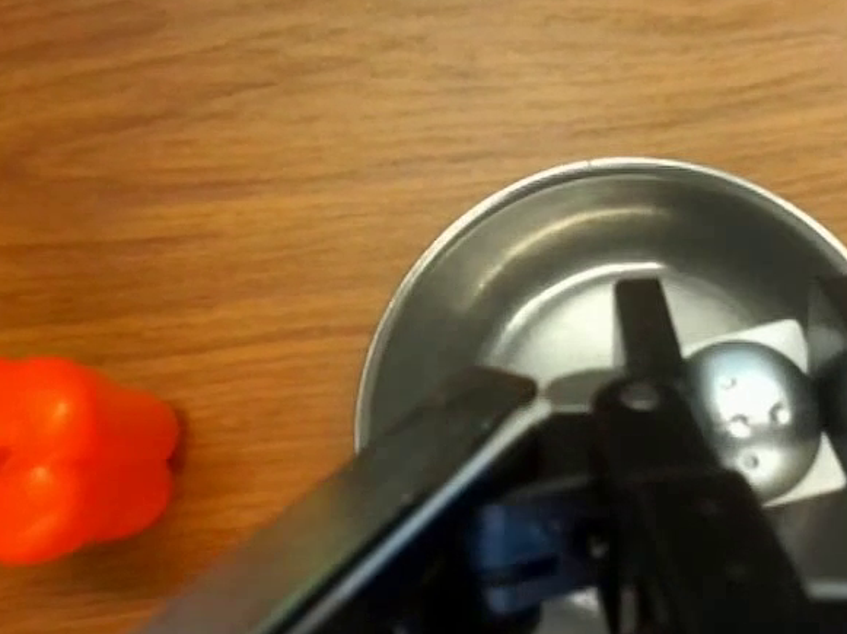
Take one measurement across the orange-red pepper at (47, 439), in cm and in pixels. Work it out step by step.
True size ≈ 4.6 cm
Opposite edges: (20, 563), (65, 361)
Size in the image = √((65 − 20)² + (563 − 361)²) = 207 px
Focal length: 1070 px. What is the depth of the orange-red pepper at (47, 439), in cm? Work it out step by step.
Depth = focal length × true size / size in the image = 1070 × 4.6 / 207 = 23.8 cm
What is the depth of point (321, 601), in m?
0.092
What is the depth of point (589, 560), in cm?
11.9
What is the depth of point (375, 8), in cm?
30.8
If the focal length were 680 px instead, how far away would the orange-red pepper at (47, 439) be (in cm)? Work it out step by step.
Depth = focal length × true size / size in the image = 680 × 4.6 / 207 = 15.1 cm
